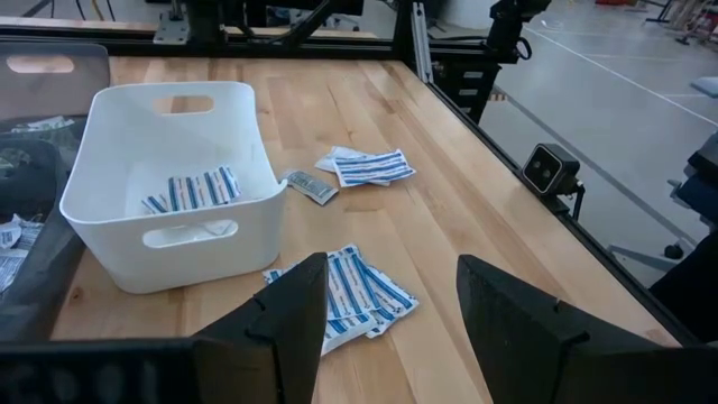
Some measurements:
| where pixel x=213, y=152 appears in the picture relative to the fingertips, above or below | above |
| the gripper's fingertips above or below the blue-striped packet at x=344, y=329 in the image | above |
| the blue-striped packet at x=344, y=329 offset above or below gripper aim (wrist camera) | down: 11.6 centimeters |
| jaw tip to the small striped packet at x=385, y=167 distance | 32.1 centimeters |
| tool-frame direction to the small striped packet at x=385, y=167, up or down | down |
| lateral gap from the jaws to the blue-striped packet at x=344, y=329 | left: 2.3 centimeters |
